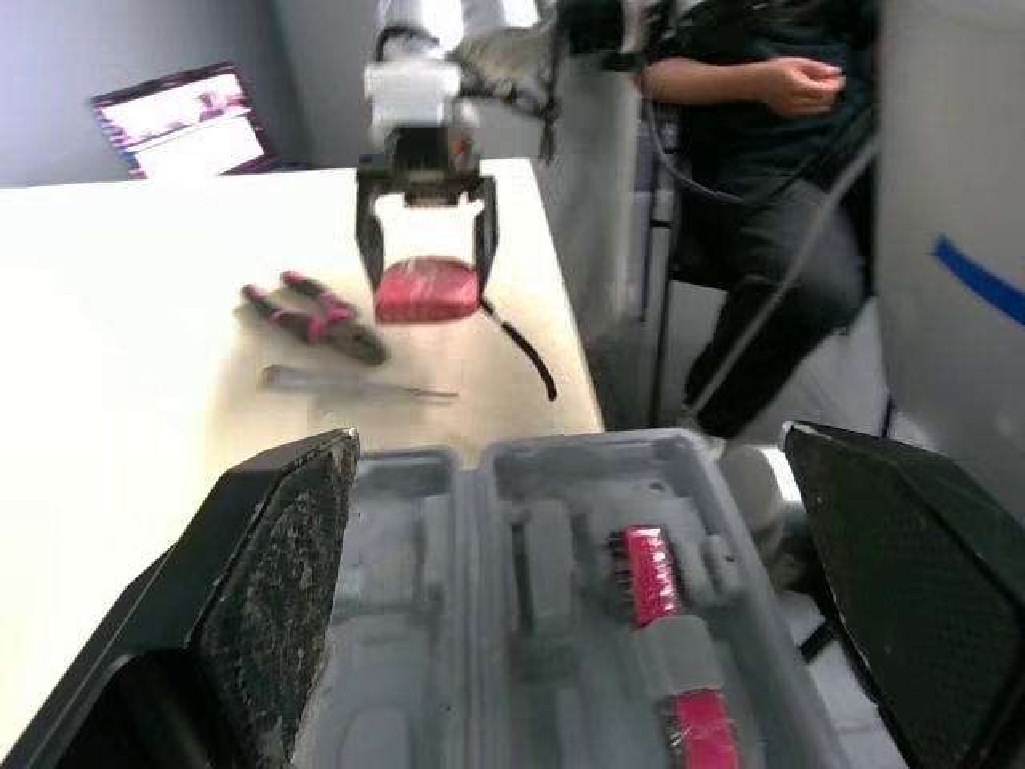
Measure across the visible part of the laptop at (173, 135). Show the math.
Real span ≈ 21.4 cm
Edges: (119, 150), (256, 114)
Apparent span = √((256 − 119)² + (150 − 114)²) = 142 px
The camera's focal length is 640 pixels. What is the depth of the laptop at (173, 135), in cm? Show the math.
Distance from the camera = focal length × real span ÷ apparent span = 640 × 21.4 ÷ 142 = 96.5 cm
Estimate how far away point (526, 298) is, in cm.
47.4
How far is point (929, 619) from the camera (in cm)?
6.8
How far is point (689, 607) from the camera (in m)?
0.25
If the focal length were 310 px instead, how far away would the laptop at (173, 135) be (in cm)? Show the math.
Distance from the camera = focal length × real span ÷ apparent span = 310 × 21.4 ÷ 142 = 46.7 cm
